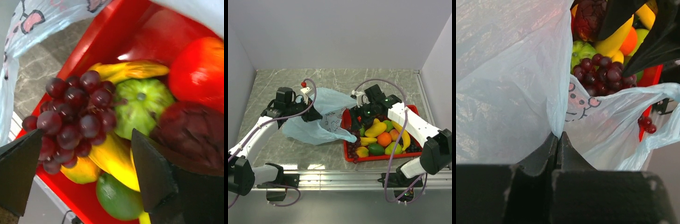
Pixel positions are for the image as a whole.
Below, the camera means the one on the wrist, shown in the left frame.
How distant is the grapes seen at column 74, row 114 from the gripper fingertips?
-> 2 centimeters
